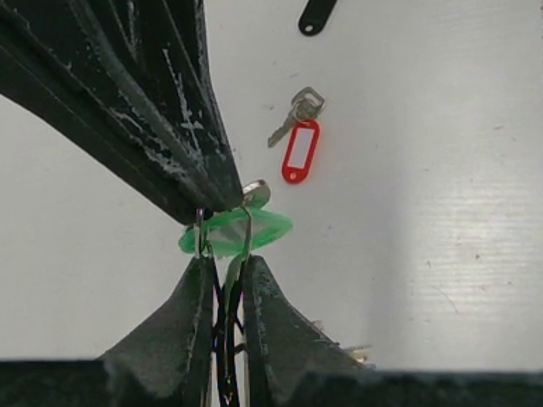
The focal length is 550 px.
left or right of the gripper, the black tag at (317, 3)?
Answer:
For the black tag at (317, 3), it's right.
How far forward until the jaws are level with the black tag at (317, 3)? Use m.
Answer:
0.301 meters from the fingertips.
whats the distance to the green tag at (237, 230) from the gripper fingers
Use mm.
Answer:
Looks like 18 millimeters.
